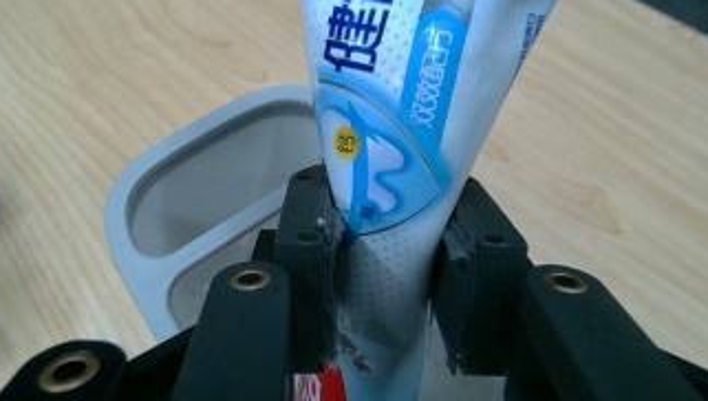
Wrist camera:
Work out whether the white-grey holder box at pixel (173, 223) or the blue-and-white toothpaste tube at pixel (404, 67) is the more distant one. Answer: white-grey holder box
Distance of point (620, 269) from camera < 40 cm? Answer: Yes.
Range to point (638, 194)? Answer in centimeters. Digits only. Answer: 26.3
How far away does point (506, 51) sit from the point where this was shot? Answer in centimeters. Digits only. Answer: 6.6
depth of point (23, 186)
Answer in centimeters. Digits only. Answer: 26.0
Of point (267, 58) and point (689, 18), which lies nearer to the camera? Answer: point (267, 58)
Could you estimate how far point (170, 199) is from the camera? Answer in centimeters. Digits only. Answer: 14.1
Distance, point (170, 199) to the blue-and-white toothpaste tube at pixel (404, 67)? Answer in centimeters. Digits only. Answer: 9.9
